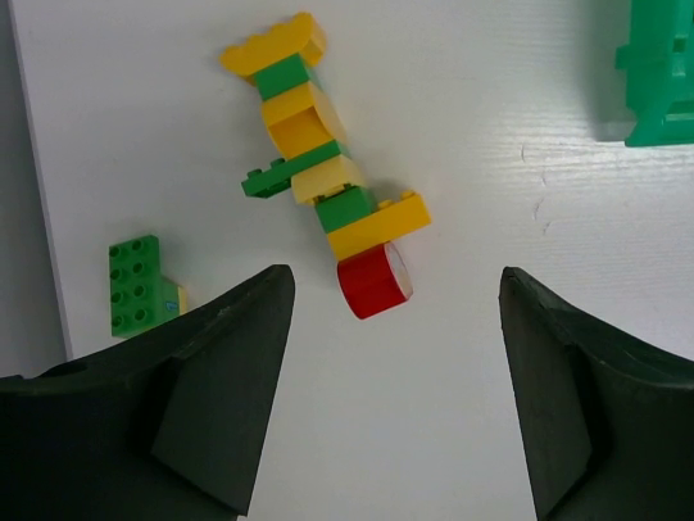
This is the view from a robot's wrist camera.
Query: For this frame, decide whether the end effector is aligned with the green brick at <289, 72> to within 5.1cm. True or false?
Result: false
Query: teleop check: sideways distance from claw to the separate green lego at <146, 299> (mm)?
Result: 168mm to the left
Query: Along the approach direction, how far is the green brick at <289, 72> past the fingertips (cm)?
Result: 17cm
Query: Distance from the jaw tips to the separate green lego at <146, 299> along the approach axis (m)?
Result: 0.08m
